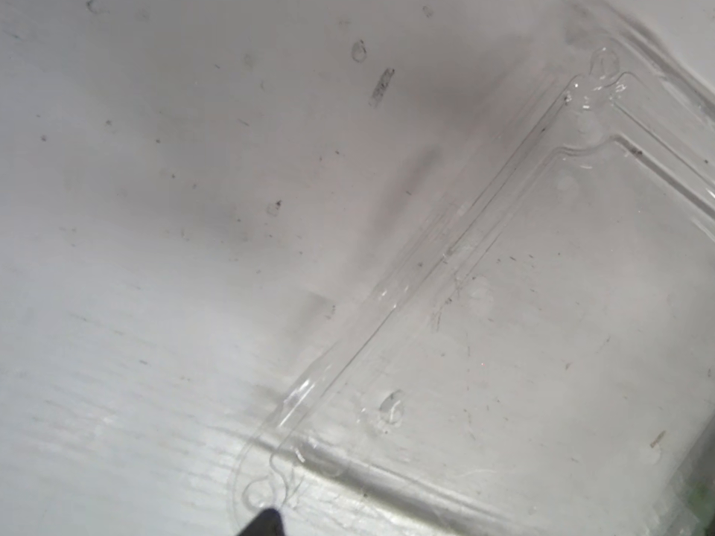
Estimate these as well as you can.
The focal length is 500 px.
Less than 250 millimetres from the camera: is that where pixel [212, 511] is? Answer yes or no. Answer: Yes.
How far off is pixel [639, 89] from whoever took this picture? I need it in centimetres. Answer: 14.8 centimetres.
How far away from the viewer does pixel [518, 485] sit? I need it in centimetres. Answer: 17.1 centimetres.
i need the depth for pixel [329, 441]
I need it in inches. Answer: 6.5 inches.
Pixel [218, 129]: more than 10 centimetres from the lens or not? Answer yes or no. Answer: Yes.
